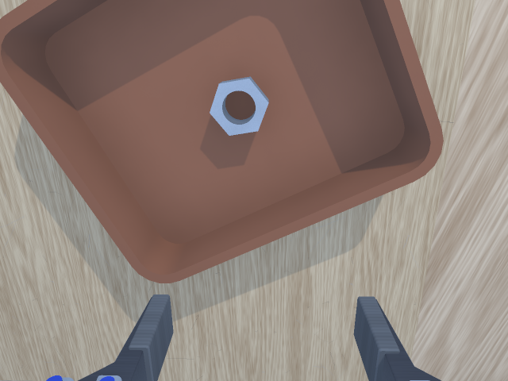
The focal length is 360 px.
In the gripper's frame, what is the left/right and up/down move toward the tray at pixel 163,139?
1: right 6.8 cm, down 4.5 cm 2: left 6.8 cm, down 4.5 cm 3: right 6.8 cm, up 4.5 cm 4: left 6.8 cm, up 4.5 cm
=> 4: left 6.8 cm, up 4.5 cm
what move, relative to the hand itself, reaches the nut
1: left 2.2 cm, down 6.1 cm, forward 10.9 cm 2: left 2.2 cm, up 6.1 cm, forward 10.9 cm 3: right 2.2 cm, up 6.1 cm, forward 10.9 cm 4: right 2.2 cm, down 6.1 cm, forward 10.9 cm
=> 2: left 2.2 cm, up 6.1 cm, forward 10.9 cm
If the end effector wanted to touch the spot at pixel 304,25, how should it shift along each of its own axes?
1: left 2.4 cm, up 11.6 cm, forward 12.2 cm 2: right 2.4 cm, down 11.6 cm, forward 12.2 cm 3: right 2.4 cm, up 11.6 cm, forward 12.2 cm 4: left 2.4 cm, down 11.6 cm, forward 12.2 cm
=> 3: right 2.4 cm, up 11.6 cm, forward 12.2 cm
What depth would a depth sensor at the camera report for the tray?
1: 14.3 cm 2: 25.0 cm
=> 2: 25.0 cm
how far do I still have to push forward to be even with the spot at pixel 305,101
1: 20.9 cm 2: 4.3 cm 3: 12.3 cm 4: 7.2 cm
=> 3: 12.3 cm
